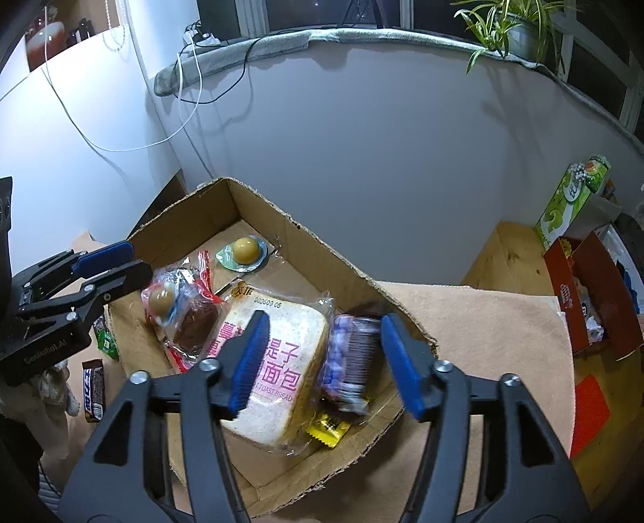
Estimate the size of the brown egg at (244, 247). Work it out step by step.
Physical size ≈ 2.7 cm
Edge pixels: (242, 237), (249, 264)
Size in pixels = √((249 − 242)² + (264 − 237)²) = 28 px
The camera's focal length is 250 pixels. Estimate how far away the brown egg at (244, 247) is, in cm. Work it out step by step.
Distance = focal length × physical size ÷ size in pixels = 250 × 2.7 ÷ 28 = 24.1 cm
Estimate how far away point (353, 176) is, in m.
0.584
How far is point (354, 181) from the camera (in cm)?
59.4
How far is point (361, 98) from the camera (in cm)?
42.7
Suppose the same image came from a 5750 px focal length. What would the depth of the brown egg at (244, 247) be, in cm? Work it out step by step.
Distance = focal length × physical size ÷ size in pixels = 5750 × 2.7 ÷ 28 = 554.5 cm
